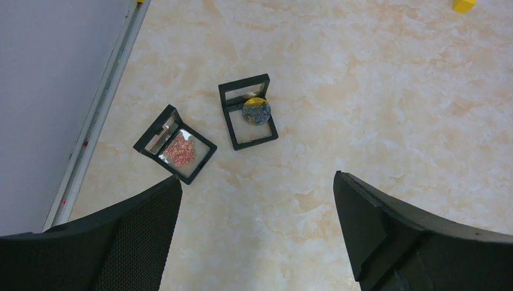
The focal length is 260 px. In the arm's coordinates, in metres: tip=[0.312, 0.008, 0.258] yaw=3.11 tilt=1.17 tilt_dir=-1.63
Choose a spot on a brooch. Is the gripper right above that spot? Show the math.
Brooch: at (179, 150)
Where the gripper would land: (249, 208)
Offset right in the image: about -0.103 m
Offset up in the image: about 0.080 m
Image right, in the arm's axes = (cos(yaw), sin(yaw)) = (cos(3.11), sin(3.11)) = (-1.000, 0.032)
Image up, in the arm's axes = (-sin(yaw), cos(yaw)) = (-0.032, -1.000)
Move = offset right * image right + offset up * image up = -0.103 * (-1.000, 0.032) + 0.080 * (-0.032, -1.000) = (0.100, -0.083) m
New position = tip + move = (0.312, 0.008) + (0.100, -0.083) = (0.412, -0.075) m
Distance to move = sqrt(0.100^2 + (-0.083)^2) = 0.130 m
Lined up (within 0.02 m)? 0.130 >= 0.02, so no
